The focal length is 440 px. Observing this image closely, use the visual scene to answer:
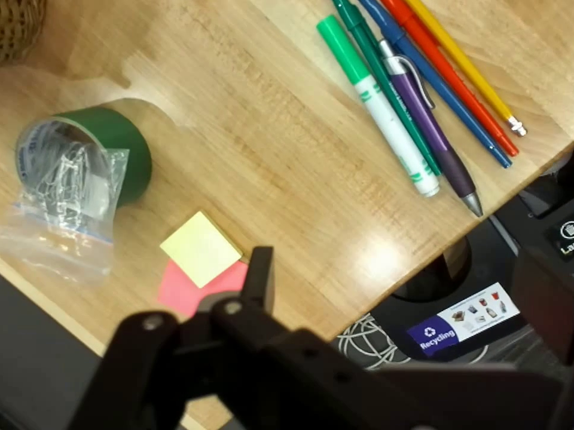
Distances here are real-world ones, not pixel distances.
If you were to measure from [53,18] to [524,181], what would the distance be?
36.2 centimetres

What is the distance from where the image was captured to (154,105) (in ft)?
1.120

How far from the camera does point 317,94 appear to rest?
1.013ft

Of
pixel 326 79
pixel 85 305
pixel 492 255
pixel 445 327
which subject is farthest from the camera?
pixel 445 327

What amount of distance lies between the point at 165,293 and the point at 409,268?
0.217m

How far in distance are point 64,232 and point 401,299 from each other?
767 millimetres

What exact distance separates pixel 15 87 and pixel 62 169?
9.4cm

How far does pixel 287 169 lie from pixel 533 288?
21.7 centimetres

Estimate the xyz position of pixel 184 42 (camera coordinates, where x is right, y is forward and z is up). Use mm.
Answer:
(-73, 320, 124)

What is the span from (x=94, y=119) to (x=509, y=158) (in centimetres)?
29.4

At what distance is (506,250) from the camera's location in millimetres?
813

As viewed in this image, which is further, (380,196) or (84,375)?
(84,375)

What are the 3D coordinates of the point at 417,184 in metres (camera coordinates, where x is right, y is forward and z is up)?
(0.091, 0.301, 0.022)

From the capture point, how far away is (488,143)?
286mm

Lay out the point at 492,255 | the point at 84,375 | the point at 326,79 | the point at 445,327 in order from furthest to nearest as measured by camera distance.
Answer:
the point at 84,375
the point at 445,327
the point at 492,255
the point at 326,79

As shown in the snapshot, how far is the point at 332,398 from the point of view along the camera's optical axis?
0.253 ft

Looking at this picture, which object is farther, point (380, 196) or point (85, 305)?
point (85, 305)

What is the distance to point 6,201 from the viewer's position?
415 millimetres

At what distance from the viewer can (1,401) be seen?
2.146m

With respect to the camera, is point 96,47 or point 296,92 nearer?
point 296,92

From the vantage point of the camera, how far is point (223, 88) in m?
0.324

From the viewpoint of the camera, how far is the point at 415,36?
27.3cm

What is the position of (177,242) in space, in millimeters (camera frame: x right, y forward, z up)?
(-90, 368, -23)
